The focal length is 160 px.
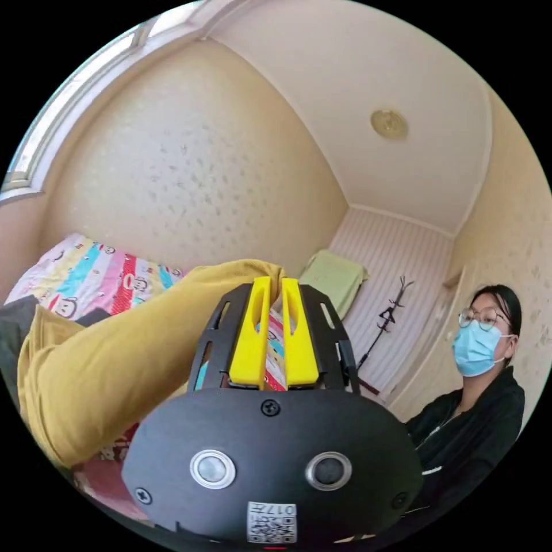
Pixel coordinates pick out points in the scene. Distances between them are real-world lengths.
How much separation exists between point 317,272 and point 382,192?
1.981 m

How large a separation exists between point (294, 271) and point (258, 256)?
2.983 ft

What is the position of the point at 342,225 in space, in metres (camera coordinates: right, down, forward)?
(1.423, -1.233, 3.313)

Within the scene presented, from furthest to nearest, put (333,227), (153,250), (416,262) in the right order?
1. (333,227)
2. (416,262)
3. (153,250)

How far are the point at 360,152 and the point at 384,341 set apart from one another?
319.8cm

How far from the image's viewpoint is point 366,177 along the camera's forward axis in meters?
2.270

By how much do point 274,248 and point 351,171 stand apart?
1982 mm

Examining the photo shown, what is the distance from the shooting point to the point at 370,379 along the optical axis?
97.15 inches

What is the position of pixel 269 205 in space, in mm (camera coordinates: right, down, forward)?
(-107, -1020, 2051)

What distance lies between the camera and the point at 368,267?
2.883 meters

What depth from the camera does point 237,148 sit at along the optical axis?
4.748 feet

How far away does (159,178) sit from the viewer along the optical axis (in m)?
1.107

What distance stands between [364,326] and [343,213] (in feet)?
7.901

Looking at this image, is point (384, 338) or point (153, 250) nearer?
point (153, 250)

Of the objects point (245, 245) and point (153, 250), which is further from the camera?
point (245, 245)

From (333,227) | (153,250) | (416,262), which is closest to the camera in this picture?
(153,250)

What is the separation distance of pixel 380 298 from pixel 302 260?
164.0 centimetres

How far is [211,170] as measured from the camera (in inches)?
55.09

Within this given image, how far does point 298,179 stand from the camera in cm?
214.7

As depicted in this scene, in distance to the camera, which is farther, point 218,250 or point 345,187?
point 345,187

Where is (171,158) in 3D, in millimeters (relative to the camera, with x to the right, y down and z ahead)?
(-1021, -1182, 1091)

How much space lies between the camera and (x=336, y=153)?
209.1 cm

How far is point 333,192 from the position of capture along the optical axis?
2.758 m
